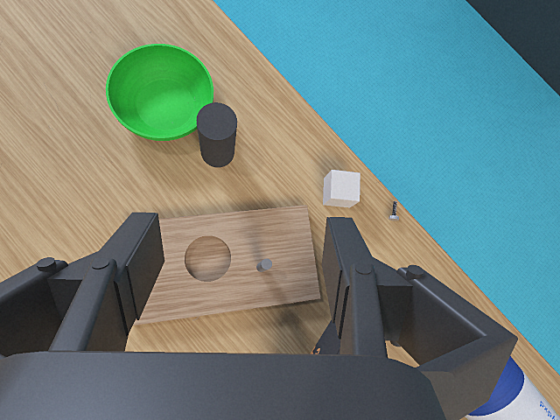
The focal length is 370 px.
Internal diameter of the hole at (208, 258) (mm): 39
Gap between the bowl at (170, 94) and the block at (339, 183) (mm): 121
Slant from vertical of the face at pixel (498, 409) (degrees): 59
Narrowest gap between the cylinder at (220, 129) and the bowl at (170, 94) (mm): 5
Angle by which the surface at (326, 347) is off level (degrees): 90
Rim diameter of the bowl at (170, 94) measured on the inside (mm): 87
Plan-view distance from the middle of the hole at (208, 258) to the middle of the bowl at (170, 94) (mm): 151
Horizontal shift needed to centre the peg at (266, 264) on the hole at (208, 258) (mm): 46
